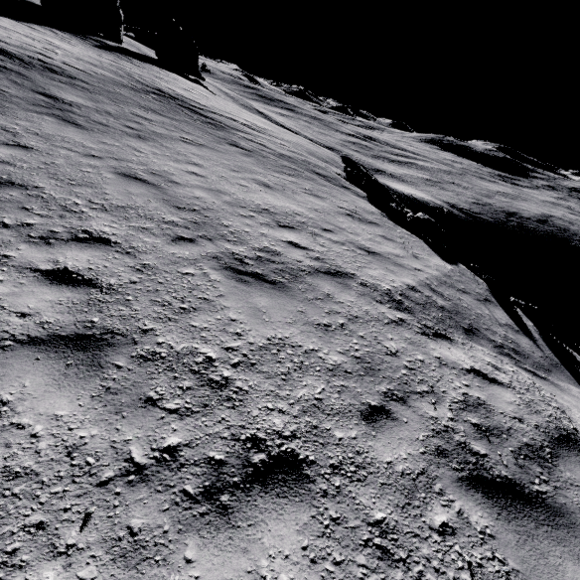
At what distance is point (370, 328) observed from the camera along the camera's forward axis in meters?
4.81

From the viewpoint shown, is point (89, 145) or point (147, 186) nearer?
point (147, 186)

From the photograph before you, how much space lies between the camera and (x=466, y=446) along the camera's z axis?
3362 mm

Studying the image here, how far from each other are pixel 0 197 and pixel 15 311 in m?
2.90

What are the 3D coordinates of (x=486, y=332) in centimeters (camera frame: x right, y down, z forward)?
(430, 93, 686)

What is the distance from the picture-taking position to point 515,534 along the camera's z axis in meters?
2.67

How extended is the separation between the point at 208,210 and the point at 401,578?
663 centimetres

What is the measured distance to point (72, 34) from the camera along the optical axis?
2891 centimetres

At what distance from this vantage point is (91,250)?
4480 mm

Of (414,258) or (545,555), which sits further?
(414,258)

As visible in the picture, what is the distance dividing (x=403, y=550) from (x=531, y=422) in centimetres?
284

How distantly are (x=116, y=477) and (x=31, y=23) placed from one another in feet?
119

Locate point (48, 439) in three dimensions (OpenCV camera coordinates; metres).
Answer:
(-1.76, 1.09, 2.31)

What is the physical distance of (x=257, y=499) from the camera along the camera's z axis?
2352 mm

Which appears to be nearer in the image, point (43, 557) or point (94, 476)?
point (43, 557)

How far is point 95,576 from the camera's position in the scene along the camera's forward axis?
1779 mm

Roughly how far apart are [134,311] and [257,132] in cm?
1871

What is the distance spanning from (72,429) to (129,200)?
4.94m

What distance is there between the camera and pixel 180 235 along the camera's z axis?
560 cm

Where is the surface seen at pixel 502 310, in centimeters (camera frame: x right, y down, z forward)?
(574, 55, 849)

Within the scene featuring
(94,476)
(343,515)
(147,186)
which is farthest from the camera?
(147,186)

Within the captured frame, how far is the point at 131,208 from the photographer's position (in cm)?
598

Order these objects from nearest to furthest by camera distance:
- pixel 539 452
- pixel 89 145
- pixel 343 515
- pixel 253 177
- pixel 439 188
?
pixel 343 515 → pixel 539 452 → pixel 89 145 → pixel 253 177 → pixel 439 188
